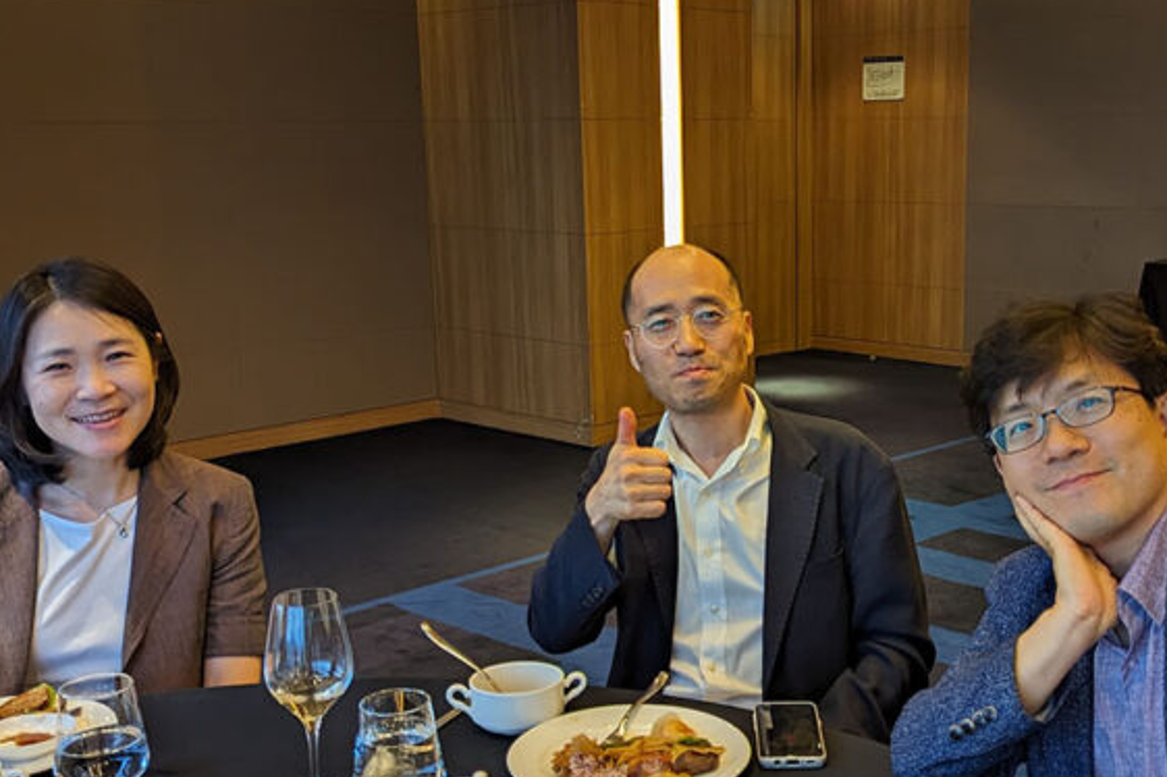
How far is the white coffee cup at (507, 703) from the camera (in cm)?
171.1
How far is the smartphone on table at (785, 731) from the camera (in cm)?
162.6
